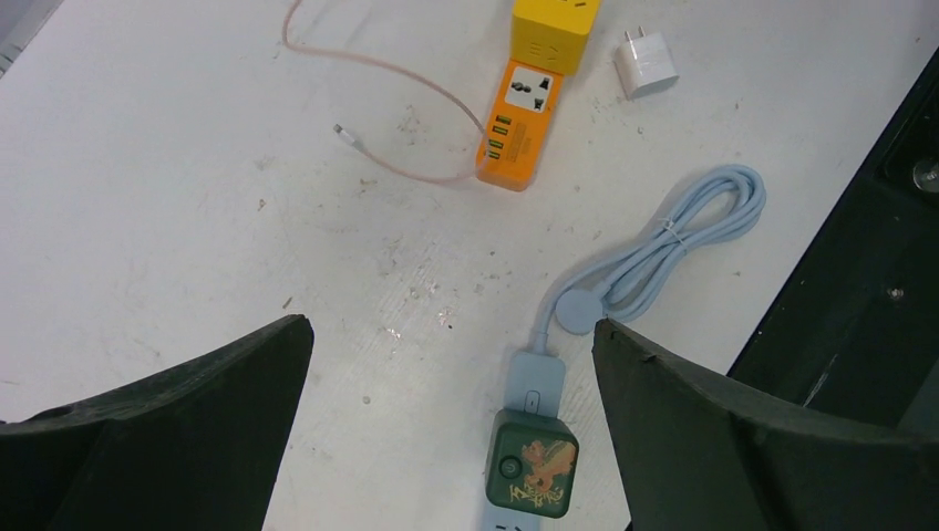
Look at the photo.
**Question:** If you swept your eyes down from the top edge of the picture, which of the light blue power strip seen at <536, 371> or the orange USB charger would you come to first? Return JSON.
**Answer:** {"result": "the orange USB charger"}

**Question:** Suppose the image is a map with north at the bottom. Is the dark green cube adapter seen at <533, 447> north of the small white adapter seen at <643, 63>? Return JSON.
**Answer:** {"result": "yes"}

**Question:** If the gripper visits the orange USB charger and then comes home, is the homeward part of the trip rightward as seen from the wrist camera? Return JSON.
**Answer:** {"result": "no"}

